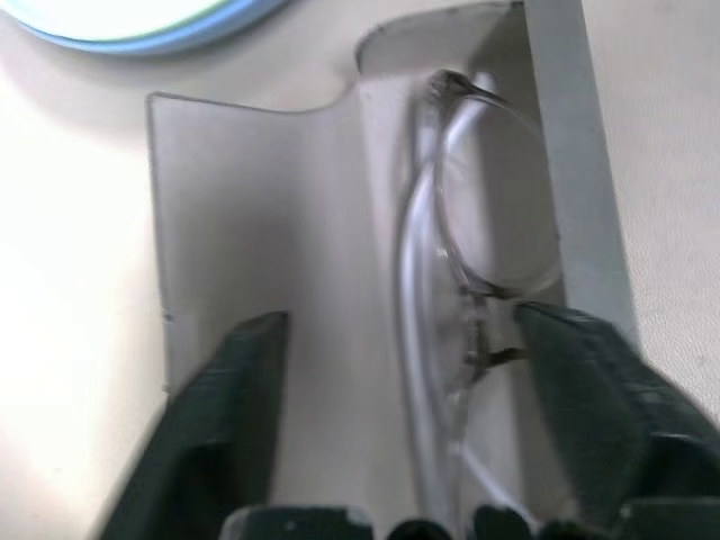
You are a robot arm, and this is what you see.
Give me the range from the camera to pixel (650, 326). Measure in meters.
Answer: 0.119 m
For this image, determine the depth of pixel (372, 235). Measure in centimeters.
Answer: 14.5 cm
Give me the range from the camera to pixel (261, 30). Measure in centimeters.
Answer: 15.5 cm
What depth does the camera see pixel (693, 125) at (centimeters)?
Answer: 11.9 cm
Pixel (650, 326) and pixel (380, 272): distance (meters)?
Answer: 0.077 m
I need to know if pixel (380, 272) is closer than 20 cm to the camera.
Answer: yes
